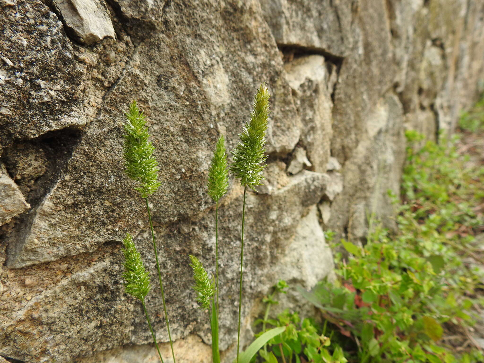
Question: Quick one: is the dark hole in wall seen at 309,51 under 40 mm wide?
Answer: no

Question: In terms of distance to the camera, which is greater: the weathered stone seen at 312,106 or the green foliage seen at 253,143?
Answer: the weathered stone

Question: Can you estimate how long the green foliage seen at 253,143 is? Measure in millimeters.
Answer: 63 mm

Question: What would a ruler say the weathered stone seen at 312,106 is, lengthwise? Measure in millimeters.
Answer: 121 mm

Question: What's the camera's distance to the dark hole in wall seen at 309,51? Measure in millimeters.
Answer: 327 mm

